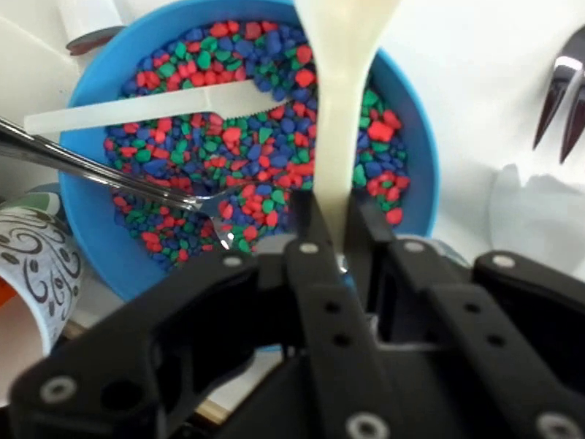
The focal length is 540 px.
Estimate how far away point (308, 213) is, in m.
0.15
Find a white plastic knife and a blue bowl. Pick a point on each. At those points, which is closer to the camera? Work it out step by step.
White plastic knife: at (233, 100), depth ≈ 25.6 cm
Blue bowl: at (129, 272), depth ≈ 28.3 cm
Depths: 25.6 < 28.3
Answer: white plastic knife
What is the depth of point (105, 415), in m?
0.08
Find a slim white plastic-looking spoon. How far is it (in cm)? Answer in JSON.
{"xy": [347, 5], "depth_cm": 14.5}
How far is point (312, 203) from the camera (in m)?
0.16
